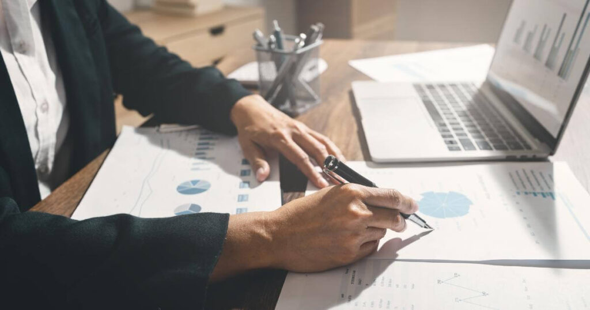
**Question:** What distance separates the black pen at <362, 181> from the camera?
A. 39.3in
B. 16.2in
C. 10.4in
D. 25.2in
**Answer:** D

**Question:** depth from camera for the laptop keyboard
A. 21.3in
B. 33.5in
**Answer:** B

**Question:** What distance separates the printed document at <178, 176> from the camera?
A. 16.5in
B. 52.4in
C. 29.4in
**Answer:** C

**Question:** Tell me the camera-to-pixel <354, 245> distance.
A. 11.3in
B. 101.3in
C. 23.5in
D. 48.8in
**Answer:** C

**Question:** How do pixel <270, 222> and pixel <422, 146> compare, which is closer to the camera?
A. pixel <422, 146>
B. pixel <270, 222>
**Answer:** B

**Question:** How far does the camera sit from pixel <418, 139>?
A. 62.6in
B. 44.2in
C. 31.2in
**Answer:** C

